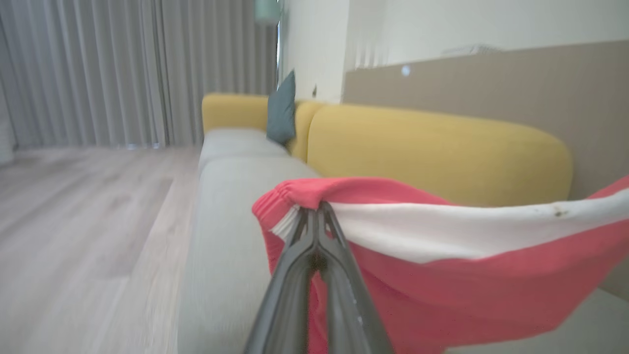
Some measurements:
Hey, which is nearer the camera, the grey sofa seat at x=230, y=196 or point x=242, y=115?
the grey sofa seat at x=230, y=196
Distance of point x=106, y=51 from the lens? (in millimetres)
2566 millimetres
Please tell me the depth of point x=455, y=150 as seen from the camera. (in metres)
0.575 metres
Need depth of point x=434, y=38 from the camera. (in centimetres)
125.2 centimetres
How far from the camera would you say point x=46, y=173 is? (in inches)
74.2 inches
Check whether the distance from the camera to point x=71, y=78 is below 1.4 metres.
no
